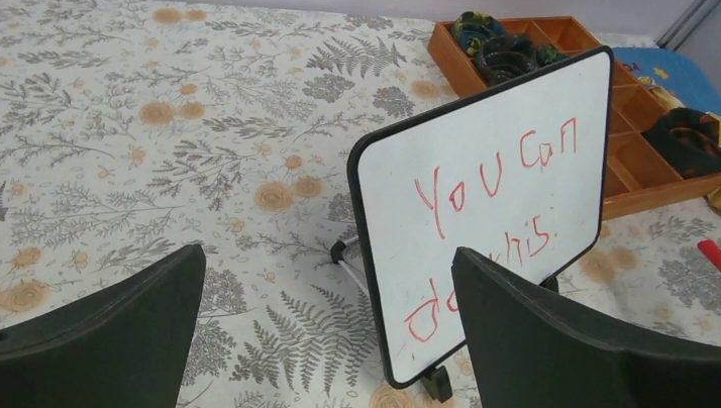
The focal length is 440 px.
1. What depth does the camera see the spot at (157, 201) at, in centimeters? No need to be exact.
43 centimeters.
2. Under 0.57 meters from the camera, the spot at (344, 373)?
Yes.
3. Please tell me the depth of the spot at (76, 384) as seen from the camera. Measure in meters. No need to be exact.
0.07 meters.
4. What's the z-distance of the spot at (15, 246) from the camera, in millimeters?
374 millimeters.
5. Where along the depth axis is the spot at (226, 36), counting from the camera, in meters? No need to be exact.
0.60 meters.
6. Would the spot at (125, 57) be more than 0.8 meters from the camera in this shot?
No.
